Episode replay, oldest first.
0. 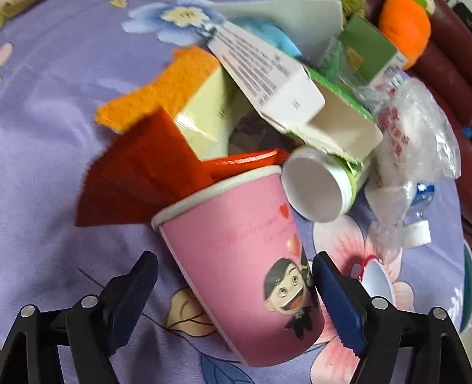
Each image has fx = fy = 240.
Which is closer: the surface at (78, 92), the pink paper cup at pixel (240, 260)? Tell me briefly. That's the pink paper cup at pixel (240, 260).
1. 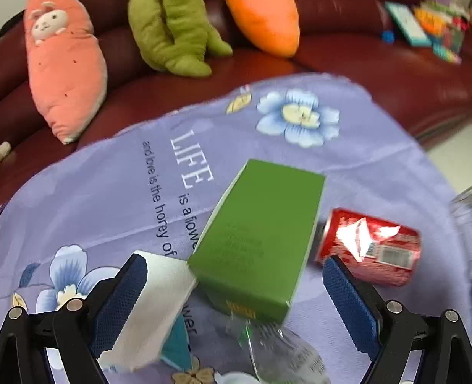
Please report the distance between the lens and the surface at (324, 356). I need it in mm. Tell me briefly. About 160 mm.
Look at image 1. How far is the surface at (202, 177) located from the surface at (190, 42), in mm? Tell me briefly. ~444 mm
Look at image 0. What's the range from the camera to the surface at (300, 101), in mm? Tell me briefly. Somewhere near 95 mm.
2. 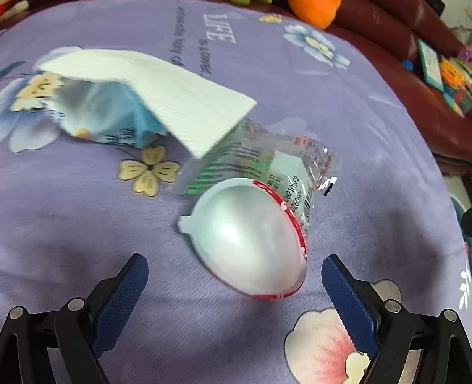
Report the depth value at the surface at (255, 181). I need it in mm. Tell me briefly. 120 mm.
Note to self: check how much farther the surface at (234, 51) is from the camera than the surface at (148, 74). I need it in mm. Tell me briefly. Just about 132 mm.
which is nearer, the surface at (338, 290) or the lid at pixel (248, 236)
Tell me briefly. Looks like the surface at (338, 290).
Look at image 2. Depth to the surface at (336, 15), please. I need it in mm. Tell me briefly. The surface at (336, 15) sits about 699 mm away.
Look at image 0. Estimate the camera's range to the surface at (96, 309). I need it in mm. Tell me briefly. Approximately 62 mm.
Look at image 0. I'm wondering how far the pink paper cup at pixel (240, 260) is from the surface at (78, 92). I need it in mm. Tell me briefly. Estimated: 197 mm.
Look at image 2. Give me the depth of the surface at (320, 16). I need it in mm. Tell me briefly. The camera is 602 mm from the surface at (320, 16).
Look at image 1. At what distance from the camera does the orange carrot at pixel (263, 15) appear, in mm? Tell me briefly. Approximately 569 mm.
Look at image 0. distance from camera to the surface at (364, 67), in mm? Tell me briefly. 189 mm, roughly.
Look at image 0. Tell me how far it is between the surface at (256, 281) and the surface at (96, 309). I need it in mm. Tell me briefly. Straight line: 63 mm.
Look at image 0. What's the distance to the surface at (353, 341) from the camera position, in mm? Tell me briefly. Somewhere near 62 mm.
